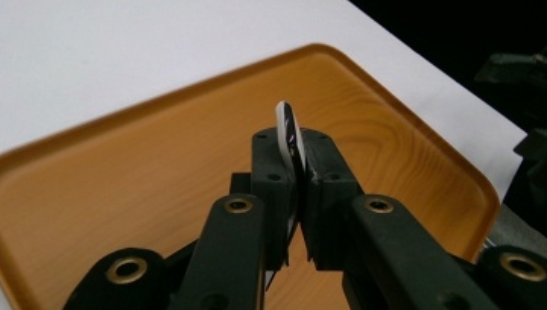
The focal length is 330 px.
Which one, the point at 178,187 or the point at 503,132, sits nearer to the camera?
the point at 178,187

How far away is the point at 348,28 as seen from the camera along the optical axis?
18.81 inches

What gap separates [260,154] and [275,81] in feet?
0.853

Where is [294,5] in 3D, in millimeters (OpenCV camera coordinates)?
(28, -209, 461)

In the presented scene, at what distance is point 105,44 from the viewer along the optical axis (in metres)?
0.298

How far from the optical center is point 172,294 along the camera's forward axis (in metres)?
0.065

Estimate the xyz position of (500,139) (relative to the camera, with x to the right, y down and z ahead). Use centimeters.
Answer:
(29.8, -2.1, 43.6)

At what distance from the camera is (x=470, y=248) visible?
0.965ft

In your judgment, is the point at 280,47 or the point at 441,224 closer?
the point at 441,224

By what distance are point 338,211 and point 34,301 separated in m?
0.177

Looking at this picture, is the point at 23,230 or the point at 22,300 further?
the point at 23,230

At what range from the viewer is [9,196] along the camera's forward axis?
194mm

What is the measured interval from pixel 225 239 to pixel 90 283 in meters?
0.024

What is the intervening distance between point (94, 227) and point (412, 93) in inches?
15.40

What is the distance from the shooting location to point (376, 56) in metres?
0.455

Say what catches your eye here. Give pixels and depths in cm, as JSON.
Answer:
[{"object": "tray", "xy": [99, 195], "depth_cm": 21.3}]

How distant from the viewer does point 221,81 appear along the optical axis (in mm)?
308

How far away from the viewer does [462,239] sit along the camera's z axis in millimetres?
301
